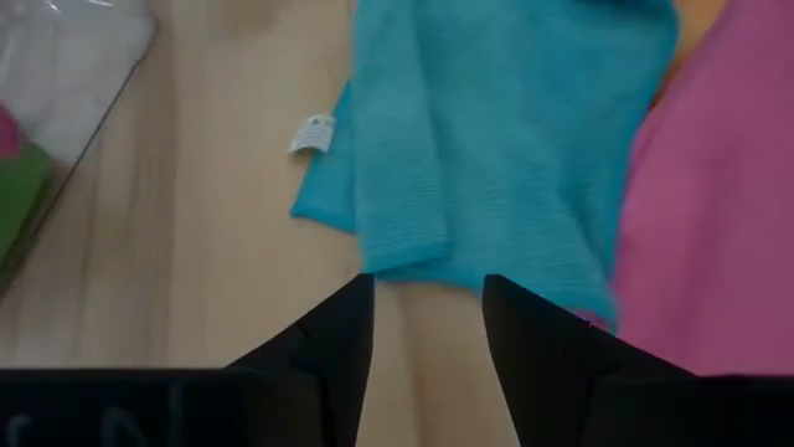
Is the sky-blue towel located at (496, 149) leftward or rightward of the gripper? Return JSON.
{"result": "right"}
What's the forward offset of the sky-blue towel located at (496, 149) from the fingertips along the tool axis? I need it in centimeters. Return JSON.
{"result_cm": 9.0}
